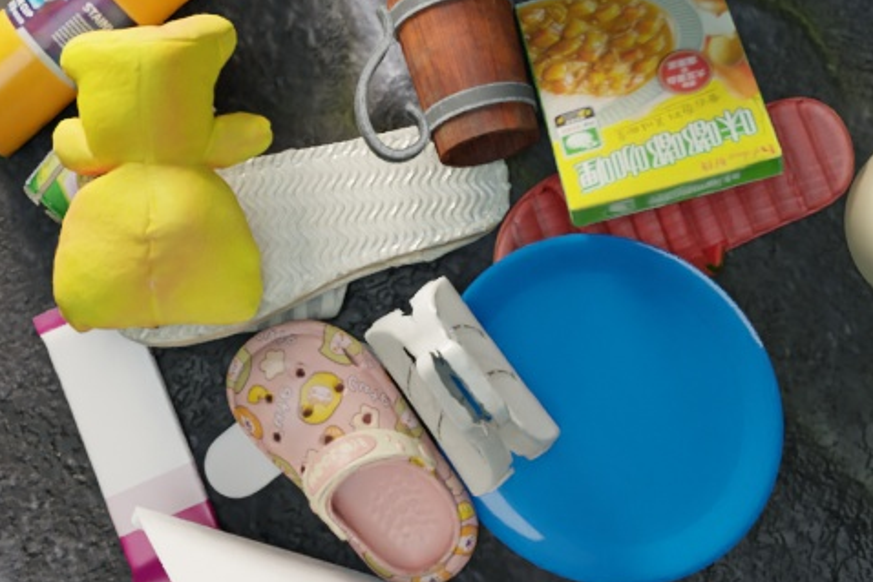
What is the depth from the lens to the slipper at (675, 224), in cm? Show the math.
Edges: (495, 258), (851, 140)
Actual size across the view ≈ 23.9 cm
Size in the image = √((851 − 495)² + (258 − 140)²) = 375 px
Focal length ≈ 1680 px
Distance = focal length × actual size ÷ size in the image = 1680 × 23.9 ÷ 375 = 107.1 cm
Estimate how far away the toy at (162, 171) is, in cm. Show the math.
Edges: (172, 20), (172, 325)
Actual size across the view ≈ 18.6 cm
Size in the image = 325 − 20 = 305 px
Distance = focal length × actual size ÷ size in the image = 1680 × 18.6 ÷ 305 = 102.5 cm
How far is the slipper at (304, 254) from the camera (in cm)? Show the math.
Edges: (123, 330), (509, 182)
Actual size across the view ≈ 26.7 cm
Size in the image = √((509 − 123)² + (330 − 182)²) = 413 px
Distance = focal length × actual size ÷ size in the image = 1680 × 26.7 ÷ 413 = 108.6 cm
